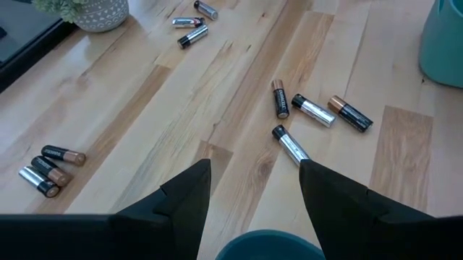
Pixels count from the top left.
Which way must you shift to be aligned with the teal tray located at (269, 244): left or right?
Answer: Looks like right.
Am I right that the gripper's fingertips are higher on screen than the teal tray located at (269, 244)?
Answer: Yes.
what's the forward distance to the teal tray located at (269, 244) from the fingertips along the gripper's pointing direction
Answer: 1.1cm forward.
